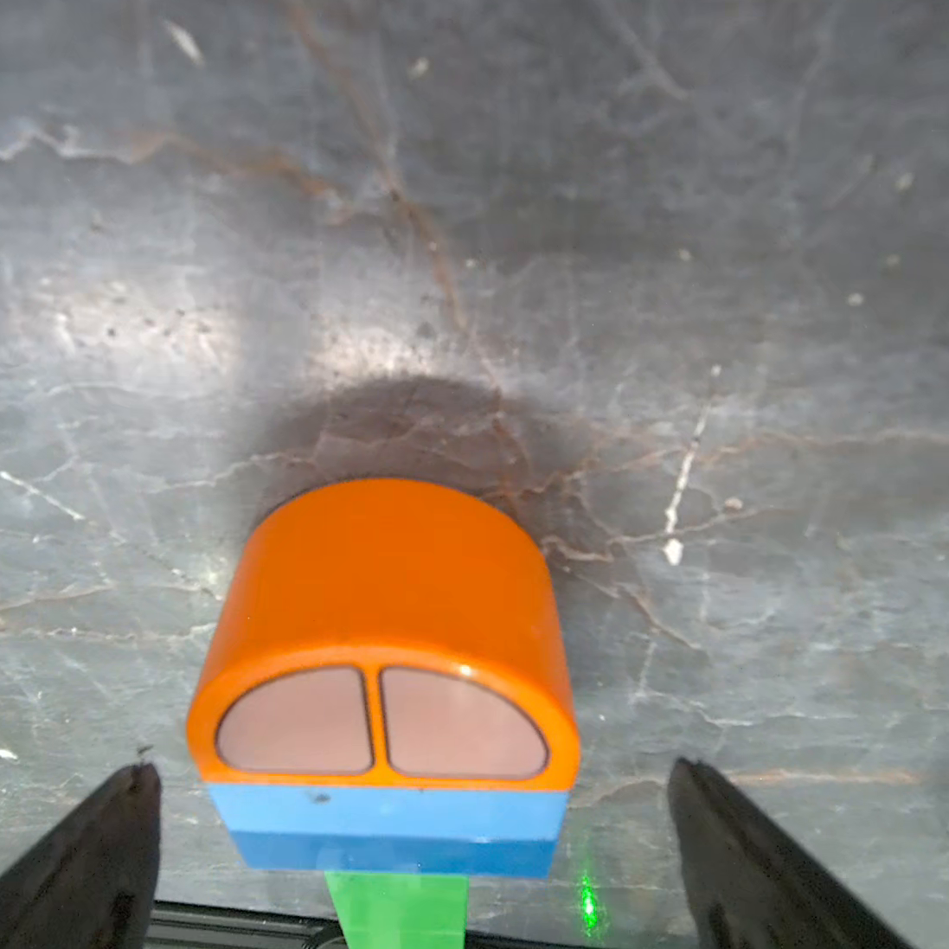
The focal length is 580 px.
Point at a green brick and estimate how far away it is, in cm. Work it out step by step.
Pixel: (402, 914)
Opposite edges: (339, 919), (466, 925)
Size in the image = sqrt((466 - 339)^2 + (925 - 919)^2) = 127 px
True size ≈ 3.1 cm
Distance from the camera = focal length * true size / size in the image = 580 * 3.1 / 127 = 14.2 cm
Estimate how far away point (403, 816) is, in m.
0.10
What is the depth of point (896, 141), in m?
0.07
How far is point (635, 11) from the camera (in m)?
0.06
